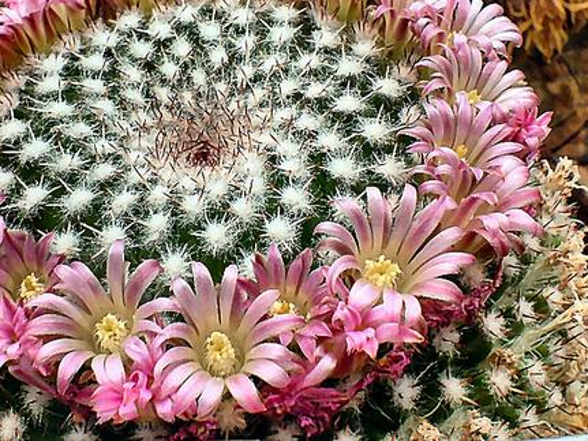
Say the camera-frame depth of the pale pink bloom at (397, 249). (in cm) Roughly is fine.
Maybe 19cm.
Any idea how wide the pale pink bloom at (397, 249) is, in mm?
Around 18mm across.
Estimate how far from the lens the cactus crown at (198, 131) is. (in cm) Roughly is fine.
Close to 21cm.
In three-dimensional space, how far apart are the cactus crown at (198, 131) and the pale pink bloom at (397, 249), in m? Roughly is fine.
approx 0.03m
